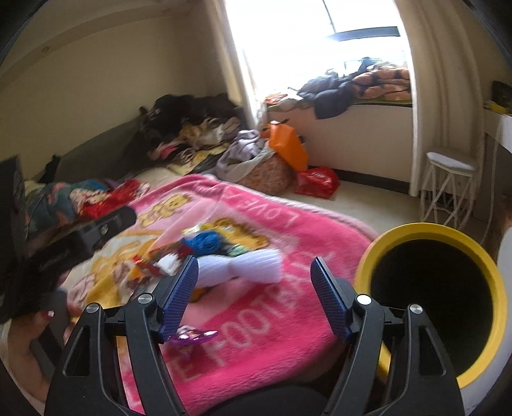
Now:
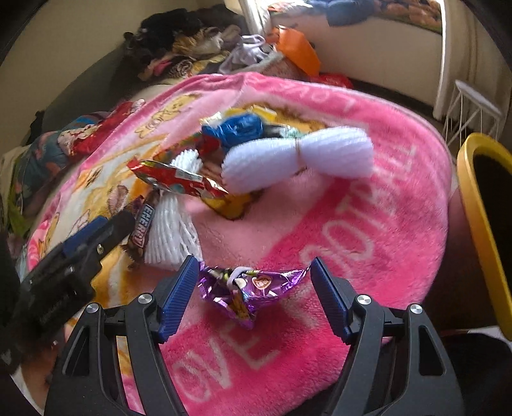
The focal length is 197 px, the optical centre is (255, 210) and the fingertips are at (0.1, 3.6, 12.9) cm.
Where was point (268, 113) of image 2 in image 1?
[227, 232]
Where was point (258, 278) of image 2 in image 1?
[193, 332]
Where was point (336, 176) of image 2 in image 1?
[256, 282]
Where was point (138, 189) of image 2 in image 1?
[136, 273]
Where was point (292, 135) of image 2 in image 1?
[237, 251]
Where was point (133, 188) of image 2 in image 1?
[133, 271]
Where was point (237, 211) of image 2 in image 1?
[195, 297]
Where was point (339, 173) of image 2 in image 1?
[257, 280]
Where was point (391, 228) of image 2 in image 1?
[287, 315]
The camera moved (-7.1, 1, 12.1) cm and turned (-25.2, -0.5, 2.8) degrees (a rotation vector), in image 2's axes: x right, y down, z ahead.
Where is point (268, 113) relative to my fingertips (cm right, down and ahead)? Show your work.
In image 1: (227, 232)
Lens distortion: small
With the camera's turn undone = (227, 232) rotated by (25.2, 0.5, -2.8) degrees = (226, 144)
Parallax in x = 226 - 268 = -42 px
Pixels from centre = 226 - 255 = -29 px
Depth = (focal length * move right - pixels from centre * move ahead) / parallax = (197 * (-7.1) - (-29) * 12.1) / (-42) = (-1398.7 - (-350.9)) / (-42) = -1047.8 / (-42) = 24.9 cm
Right of the camera: about 1.8 cm
Down from the camera: about -13.3 cm
From the fingertips = (right, down, depth) - fingertips = (1.8, -13.3, 24.9) - (0.1, 3.6, 12.9) = (1.7, -16.9, 12.0) cm
Would the fingertips close on that exact spot? no
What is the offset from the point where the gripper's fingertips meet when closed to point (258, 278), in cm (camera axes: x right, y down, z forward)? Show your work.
In image 1: (193, 332)
Lens distortion: too large to triangulate
Depth by eye: about 12.1 cm
Right of the camera: about 0.2 cm
Down from the camera: about 4.4 cm
From the fingertips = (right, down, depth) - fingertips = (0.2, 4.4, 12.1) - (0.1, 3.6, 12.9) = (0.1, 0.8, -0.8) cm
Would the fingertips close on that exact spot? yes
